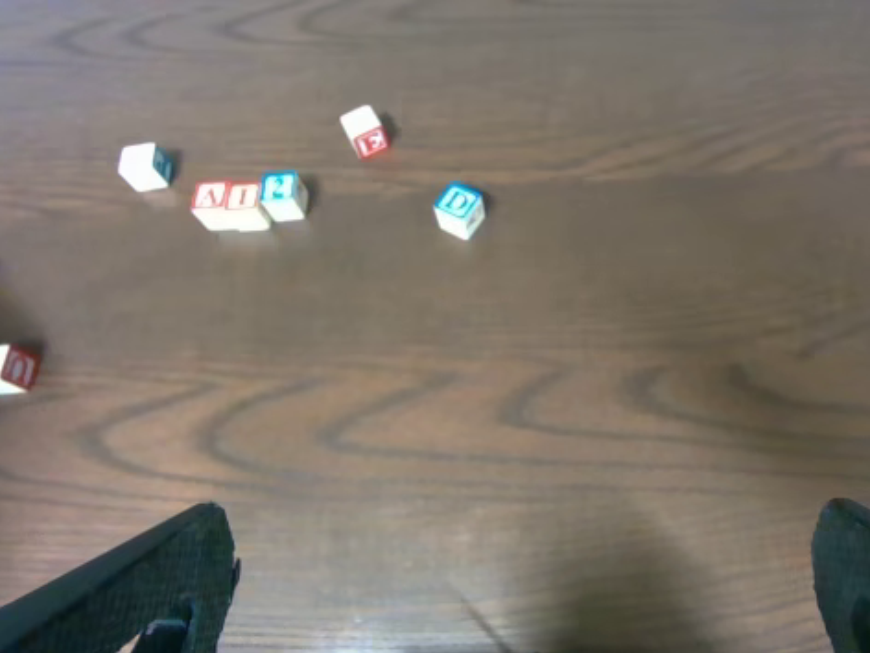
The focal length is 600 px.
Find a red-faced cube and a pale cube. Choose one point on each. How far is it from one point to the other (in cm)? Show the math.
Red-faced cube: at (0, 369), depth: about 46.1 cm
Pale cube: at (459, 209), depth: about 48.9 cm
Difference in the image plane: about 37.8 cm
Depth difference = 48.9 - 46.1 = 2.8 cm
Total distance = sqrt(difference in the image plane^2 + depth difference^2) = sqrt(37.8^2 + 2.8^2) = 37.9 cm
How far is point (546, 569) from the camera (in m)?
0.398
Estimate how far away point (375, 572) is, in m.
0.407
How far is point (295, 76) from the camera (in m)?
0.614
